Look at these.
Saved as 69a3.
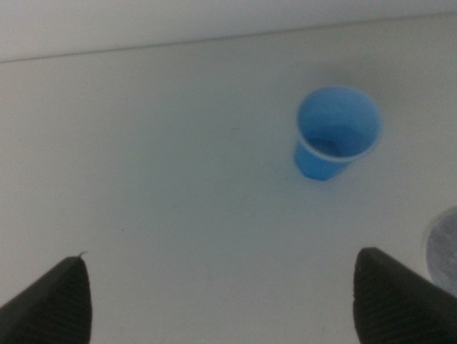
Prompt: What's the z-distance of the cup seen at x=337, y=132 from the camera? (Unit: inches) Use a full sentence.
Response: The cup seen at x=337, y=132 appears at a camera distance of 16.6 inches.

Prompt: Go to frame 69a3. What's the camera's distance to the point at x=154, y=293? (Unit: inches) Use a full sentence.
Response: The estimated depth of the point at x=154, y=293 from the camera is 15.3 inches.

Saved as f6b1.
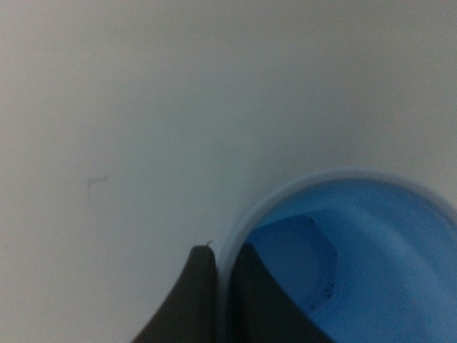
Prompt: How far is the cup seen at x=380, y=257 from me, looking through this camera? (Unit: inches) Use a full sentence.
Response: The depth of the cup seen at x=380, y=257 is 6.7 inches.

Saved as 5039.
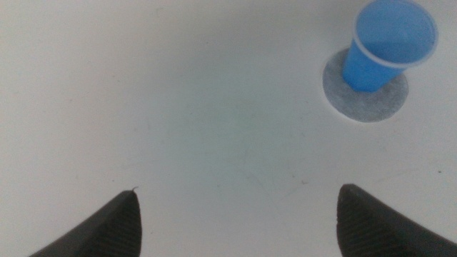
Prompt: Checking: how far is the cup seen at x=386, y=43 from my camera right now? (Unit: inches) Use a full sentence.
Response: From where the picture was taken, the cup seen at x=386, y=43 is about 11.9 inches away.

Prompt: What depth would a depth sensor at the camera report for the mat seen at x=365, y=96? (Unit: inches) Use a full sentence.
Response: The estimated depth of the mat seen at x=365, y=96 from the camera is 13.4 inches.

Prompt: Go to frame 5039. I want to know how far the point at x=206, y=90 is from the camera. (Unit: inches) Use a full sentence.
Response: From the lens, the point at x=206, y=90 is about 14.1 inches away.

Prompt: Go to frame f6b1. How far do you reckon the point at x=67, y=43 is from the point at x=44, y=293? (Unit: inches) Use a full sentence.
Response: A string stretched from the point at x=67, y=43 to the point at x=44, y=293 would measure 4.2 inches.

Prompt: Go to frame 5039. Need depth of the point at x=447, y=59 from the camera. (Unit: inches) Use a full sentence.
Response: The z-distance from the camera to the point at x=447, y=59 is 13.9 inches.

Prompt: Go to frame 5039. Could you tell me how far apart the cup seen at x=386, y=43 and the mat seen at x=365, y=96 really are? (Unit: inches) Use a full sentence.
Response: Measured in 3D, the distance from the cup seen at x=386, y=43 to the mat seen at x=365, y=96 is 2.3 inches.

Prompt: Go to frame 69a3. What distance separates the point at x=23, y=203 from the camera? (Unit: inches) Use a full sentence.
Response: Measured from the camera, the point at x=23, y=203 is 16.8 inches away.

